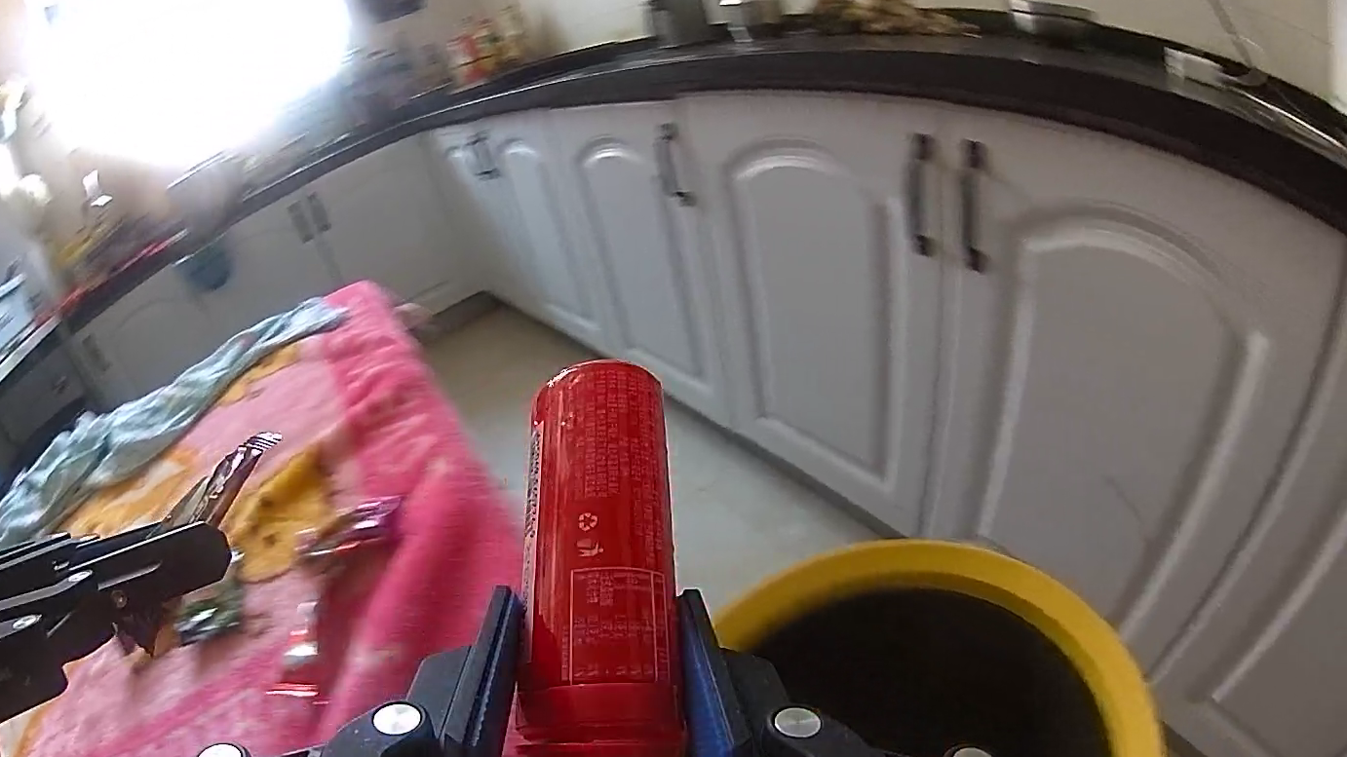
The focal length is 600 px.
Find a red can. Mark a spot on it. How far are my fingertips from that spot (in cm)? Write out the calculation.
Where the fingertips would meet: pixel (601, 625), depth ≈ 12.9 cm
Red can: pixel (598, 674), depth ≈ 10.1 cm
Ahead = object depth − fingertip depth = 10.1 − 12.9 = -2.8 cm
Right of the fingertips ≈ -0.1 cm
Down from the fingertips ≈ 0.1 cm
Total distance = √(ahead² + right² + down²) = √((-2.8)² + (-0.1)² + 0.1²) = 2.8 cm
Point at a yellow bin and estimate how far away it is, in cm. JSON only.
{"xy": [880, 604], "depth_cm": 31.1}
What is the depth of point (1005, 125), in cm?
35.5
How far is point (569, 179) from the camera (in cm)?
106.5
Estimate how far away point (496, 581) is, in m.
0.302
